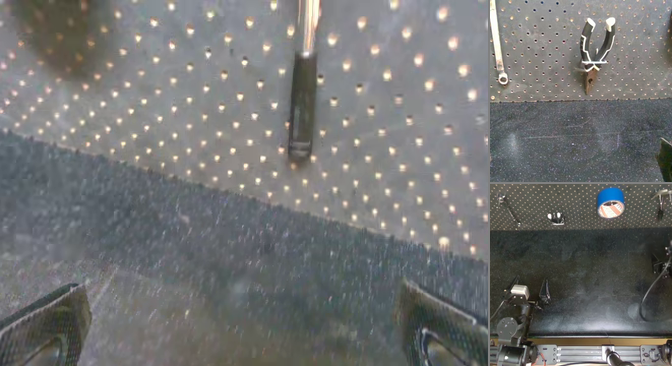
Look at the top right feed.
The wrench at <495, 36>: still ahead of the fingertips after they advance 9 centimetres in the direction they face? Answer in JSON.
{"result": true}
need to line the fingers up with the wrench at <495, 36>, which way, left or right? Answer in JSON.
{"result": "left"}
